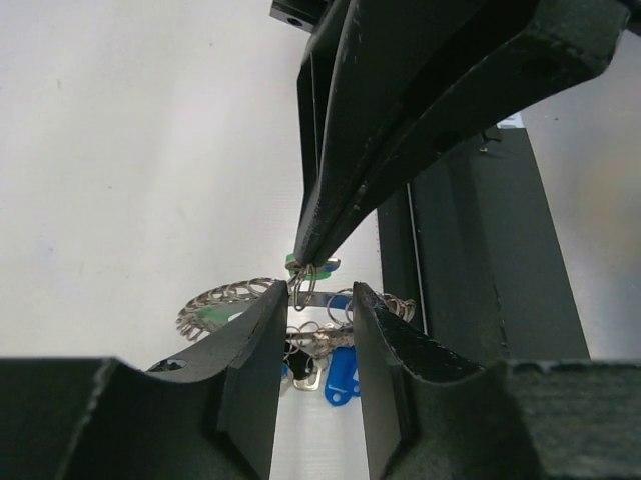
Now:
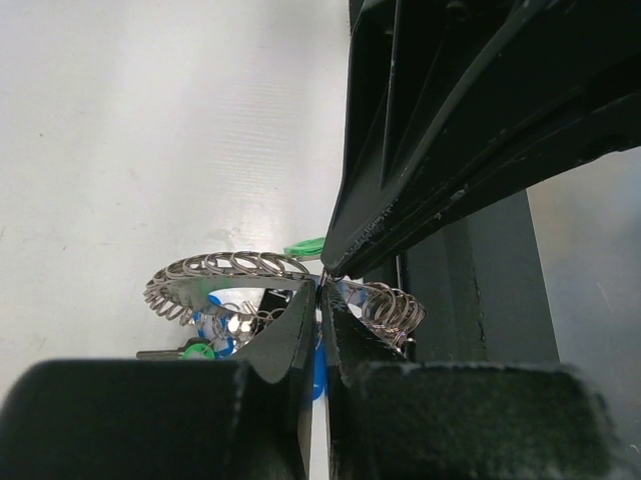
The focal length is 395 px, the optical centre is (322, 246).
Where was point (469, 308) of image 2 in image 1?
[490, 315]
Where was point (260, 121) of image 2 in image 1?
[286, 159]
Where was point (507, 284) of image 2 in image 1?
[529, 291]
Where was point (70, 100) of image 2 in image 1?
[132, 157]
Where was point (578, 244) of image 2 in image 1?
[606, 247]
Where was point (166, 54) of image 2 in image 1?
[207, 111]
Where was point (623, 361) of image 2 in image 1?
out of view
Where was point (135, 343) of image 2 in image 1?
hidden
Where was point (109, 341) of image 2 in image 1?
[162, 353]
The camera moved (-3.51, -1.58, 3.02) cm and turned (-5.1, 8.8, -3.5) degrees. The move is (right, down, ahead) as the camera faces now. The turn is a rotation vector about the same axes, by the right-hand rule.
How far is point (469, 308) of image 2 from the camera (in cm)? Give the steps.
Same point in image 1: (490, 315)
Lens distortion: small
Without the rotation = (490, 315) rotated by (5.1, -8.8, 3.5) degrees = (418, 284)
Parallax in x = 418 - 469 = -51 px
Pixels from centre = 418 - 322 = 96 px
Depth = (focal length * move right - pixels from centre * move ahead) / parallax = (395 * (-3.51) - 96 * 3.02) / (-51) = (-1386.45 - 289.92) / (-51) = -1676.37 / (-51) = 32.9 cm
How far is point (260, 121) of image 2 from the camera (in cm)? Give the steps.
Same point in image 1: (286, 159)
Lens distortion: small
Without the rotation = (286, 159) rotated by (5.1, -8.8, 3.5) degrees = (229, 114)
Parallax in x = 229 - 260 = -31 px
Pixels from centre = 229 - 322 = -93 px
Depth = (focal length * move right - pixels from centre * move ahead) / parallax = (395 * (-3.51) - (-93) * 3.02) / (-31) = (-1386.45 - (-280.86)) / (-31) = -1105.59 / (-31) = 35.7 cm
